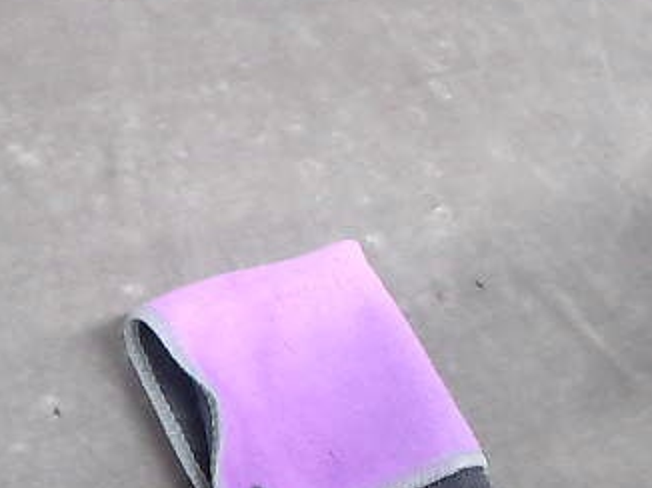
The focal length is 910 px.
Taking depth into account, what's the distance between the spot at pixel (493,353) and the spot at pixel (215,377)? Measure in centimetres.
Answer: 14.8 centimetres.
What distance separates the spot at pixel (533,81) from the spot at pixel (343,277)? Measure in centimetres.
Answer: 24.4 centimetres.
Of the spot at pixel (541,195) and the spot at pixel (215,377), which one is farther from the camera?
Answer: The spot at pixel (541,195).
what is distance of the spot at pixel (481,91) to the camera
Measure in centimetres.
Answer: 56.3 centimetres.
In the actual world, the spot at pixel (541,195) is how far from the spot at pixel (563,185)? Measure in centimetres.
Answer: 1.9 centimetres.
